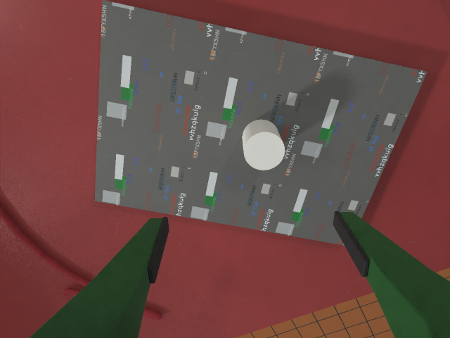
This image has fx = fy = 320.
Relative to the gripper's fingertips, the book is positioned 2.6 cm left, 3.4 cm up and 8.6 cm forward.
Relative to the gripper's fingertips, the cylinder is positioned 1.1 cm right, 1.8 cm up and 5.8 cm forward.
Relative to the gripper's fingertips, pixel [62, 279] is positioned 16.1 cm left, 12.8 cm down and 10.1 cm forward.
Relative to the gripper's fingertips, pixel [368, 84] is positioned 8.2 cm right, 5.1 cm up and 8.3 cm forward.
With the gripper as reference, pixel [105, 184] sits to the left.
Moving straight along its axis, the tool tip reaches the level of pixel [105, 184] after 8.8 cm.
